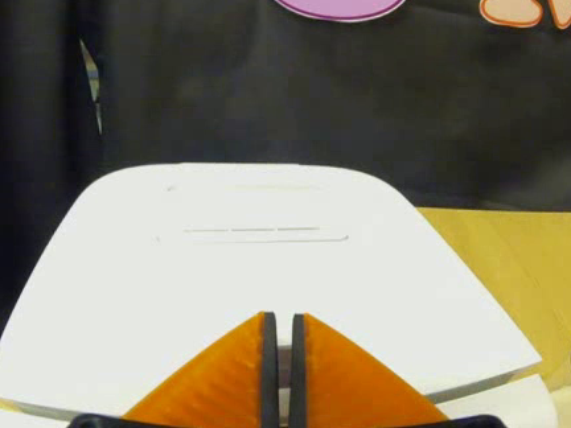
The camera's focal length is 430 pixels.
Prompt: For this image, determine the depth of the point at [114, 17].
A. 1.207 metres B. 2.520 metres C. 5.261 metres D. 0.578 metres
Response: D. 0.578 metres

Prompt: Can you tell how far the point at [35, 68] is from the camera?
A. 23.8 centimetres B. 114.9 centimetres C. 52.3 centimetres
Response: C. 52.3 centimetres

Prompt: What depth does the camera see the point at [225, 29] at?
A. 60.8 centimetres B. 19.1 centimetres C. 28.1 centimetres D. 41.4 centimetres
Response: A. 60.8 centimetres

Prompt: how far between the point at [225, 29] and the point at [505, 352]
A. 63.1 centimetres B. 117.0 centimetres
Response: A. 63.1 centimetres

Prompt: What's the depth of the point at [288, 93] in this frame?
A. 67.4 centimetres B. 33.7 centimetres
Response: A. 67.4 centimetres

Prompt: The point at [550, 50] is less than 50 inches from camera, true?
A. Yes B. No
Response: A. Yes

